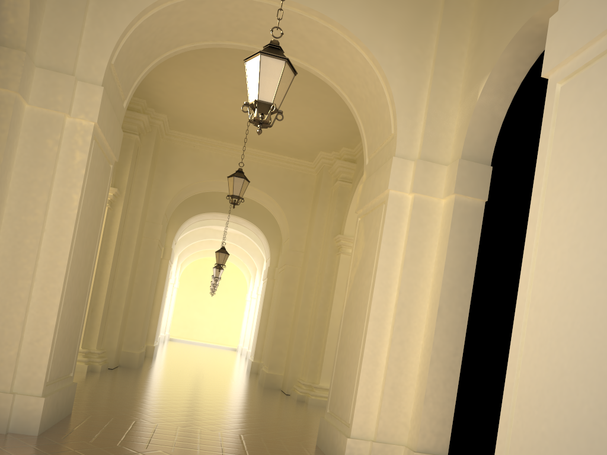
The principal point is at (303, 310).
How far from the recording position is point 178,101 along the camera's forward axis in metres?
12.3

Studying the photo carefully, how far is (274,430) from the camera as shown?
839 centimetres

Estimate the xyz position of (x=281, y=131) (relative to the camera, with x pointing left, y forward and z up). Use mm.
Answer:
(545, 13081, 4499)

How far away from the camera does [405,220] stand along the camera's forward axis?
6.62 meters

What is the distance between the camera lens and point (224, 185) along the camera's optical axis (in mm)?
15294

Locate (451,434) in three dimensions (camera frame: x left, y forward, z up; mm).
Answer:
(-1777, 6211, -1488)

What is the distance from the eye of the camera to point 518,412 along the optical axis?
323cm

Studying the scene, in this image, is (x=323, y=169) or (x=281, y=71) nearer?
(x=281, y=71)

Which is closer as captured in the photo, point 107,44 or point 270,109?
point 270,109

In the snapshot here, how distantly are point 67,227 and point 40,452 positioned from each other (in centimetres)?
246

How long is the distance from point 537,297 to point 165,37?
6097 mm

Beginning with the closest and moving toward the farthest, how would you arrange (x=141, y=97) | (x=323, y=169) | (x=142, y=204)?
(x=141, y=97)
(x=142, y=204)
(x=323, y=169)

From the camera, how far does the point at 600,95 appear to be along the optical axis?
3000 mm

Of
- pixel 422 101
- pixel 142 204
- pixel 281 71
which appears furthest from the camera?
pixel 142 204

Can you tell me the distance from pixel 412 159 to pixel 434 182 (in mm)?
432

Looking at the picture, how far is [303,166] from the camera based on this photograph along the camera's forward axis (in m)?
15.0

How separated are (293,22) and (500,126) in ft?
9.87

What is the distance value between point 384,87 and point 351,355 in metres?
3.55

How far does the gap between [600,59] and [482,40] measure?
12.2ft

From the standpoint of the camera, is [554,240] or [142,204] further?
[142,204]

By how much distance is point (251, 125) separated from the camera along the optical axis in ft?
42.6

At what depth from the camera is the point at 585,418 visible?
2.68 meters

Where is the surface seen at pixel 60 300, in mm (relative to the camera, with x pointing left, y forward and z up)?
(2733, 5845, 115)
